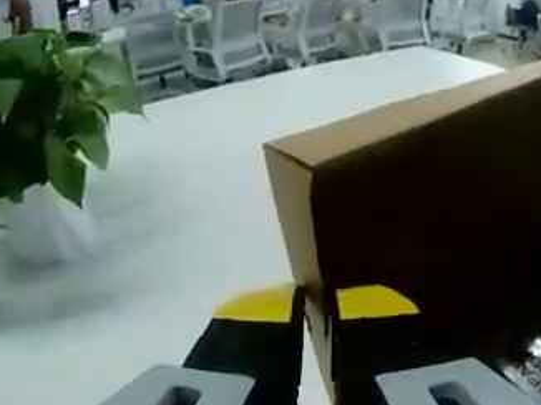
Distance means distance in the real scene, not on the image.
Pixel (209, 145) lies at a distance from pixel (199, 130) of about 0.082 m.
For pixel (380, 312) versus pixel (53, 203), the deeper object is pixel (53, 203).
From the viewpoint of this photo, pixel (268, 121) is 0.721 m away.
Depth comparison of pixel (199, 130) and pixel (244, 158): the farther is pixel (199, 130).
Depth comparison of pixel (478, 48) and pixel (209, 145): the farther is pixel (478, 48).
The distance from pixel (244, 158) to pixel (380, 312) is 0.532 m.
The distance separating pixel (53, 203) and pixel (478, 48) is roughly 4.249 m.
